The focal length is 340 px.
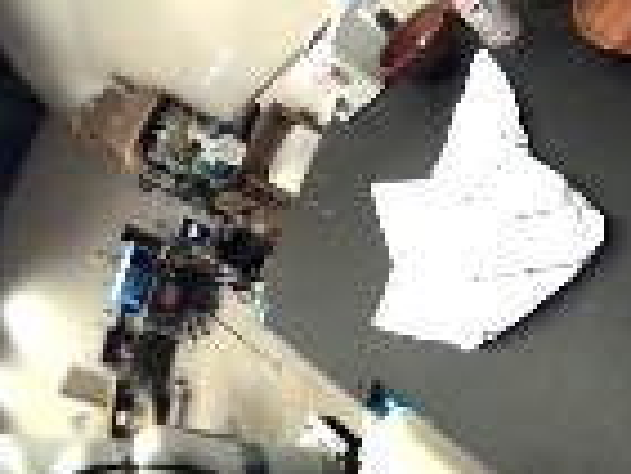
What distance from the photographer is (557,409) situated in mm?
237

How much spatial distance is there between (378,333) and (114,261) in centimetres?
526.6

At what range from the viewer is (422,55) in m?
0.532

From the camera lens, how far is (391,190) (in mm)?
540

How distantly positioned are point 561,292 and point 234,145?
1.496m

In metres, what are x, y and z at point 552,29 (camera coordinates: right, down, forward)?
(0.349, -0.328, 0.381)

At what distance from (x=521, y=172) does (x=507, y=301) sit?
0.137 meters

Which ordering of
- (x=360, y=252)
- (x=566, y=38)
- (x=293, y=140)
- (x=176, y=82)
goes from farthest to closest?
(x=176, y=82)
(x=293, y=140)
(x=360, y=252)
(x=566, y=38)

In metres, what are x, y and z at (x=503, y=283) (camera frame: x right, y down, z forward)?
(0.172, 0.048, 0.286)

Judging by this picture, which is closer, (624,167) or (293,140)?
(624,167)

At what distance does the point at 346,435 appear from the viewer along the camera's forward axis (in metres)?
0.588

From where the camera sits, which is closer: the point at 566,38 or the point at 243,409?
the point at 566,38

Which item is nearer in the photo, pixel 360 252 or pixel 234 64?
pixel 360 252

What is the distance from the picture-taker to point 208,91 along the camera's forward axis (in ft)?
6.374

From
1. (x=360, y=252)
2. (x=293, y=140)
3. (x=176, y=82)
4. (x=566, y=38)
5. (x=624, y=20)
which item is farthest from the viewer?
(x=176, y=82)

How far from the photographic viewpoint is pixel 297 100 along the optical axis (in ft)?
5.336

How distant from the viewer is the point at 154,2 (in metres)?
1.318

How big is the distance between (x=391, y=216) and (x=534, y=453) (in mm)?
381

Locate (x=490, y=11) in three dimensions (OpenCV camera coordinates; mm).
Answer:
(255, -362, 419)

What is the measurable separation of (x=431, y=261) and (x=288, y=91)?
4.652 feet

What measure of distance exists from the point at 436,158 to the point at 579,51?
27.5 cm

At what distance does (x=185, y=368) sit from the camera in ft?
14.707

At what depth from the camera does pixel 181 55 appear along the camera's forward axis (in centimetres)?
167.9
